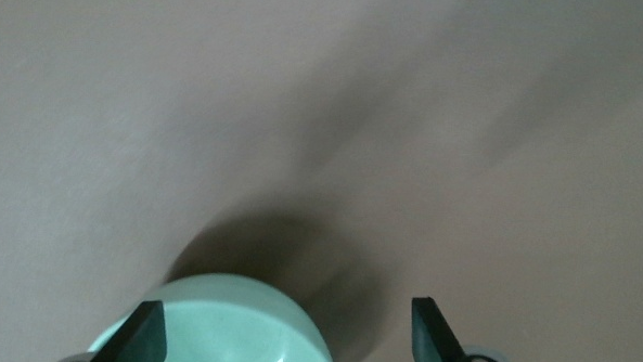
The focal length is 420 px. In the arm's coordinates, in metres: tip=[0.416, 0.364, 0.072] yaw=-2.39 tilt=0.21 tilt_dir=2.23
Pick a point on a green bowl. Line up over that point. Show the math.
Green bowl: at (244, 349)
Going straight down, the gripper lands at: (300, 214)
Offset right in the image ~ -0.031 m
Offset up in the image ~ -0.071 m
Image right, in the arm's axes = (cos(yaw), sin(yaw)) = (cos(-2.39), sin(-2.39)) = (-0.731, -0.683)
Image up, in the arm's axes = (-sin(yaw), cos(yaw)) = (0.683, -0.731)
Move = offset right * image right + offset up * image up = -0.031 * (-0.731, -0.683) + (-0.071) * (0.683, -0.731) = (-0.026, 0.073) m
Goal = tip + move = (0.416, 0.364) + (-0.026, 0.073) = (0.390, 0.437) m
Length of the move = sqrt((-0.026)**2 + 0.073**2) = 0.077 m
Lined up to begin with (within 0.02 m)? 0.077 >= 0.02, so no
